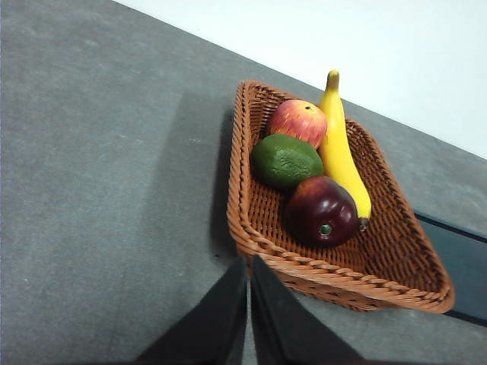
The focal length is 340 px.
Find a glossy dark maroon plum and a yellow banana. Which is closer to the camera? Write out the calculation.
Glossy dark maroon plum: pixel (321, 212), depth ~ 29.4 cm
Yellow banana: pixel (340, 152), depth ~ 41.1 cm
Comparison: 29.4 < 41.1
Answer: glossy dark maroon plum
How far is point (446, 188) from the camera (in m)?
0.618
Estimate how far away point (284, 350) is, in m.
0.069
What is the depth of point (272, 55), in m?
0.711
